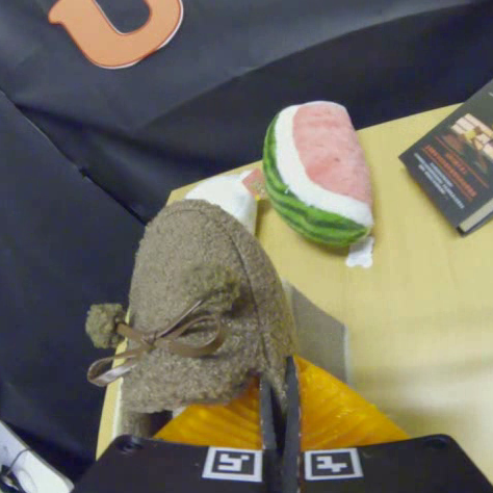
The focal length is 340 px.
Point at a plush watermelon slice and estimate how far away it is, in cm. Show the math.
Location: (316, 170)
Edge pixels: (266, 185), (367, 166)
Size in pixels = √((367 − 266)² + (185 − 166)²) = 103 px
True size ≈ 14.7 cm
Distance = focal length × true size ÷ size in pixels = 340 × 14.7 ÷ 103 = 48.5 cm
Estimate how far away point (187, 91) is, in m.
0.701
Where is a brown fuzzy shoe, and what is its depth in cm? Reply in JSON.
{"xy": [191, 329], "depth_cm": 12.7}
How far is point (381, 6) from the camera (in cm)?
54.1
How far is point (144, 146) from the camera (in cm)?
81.4
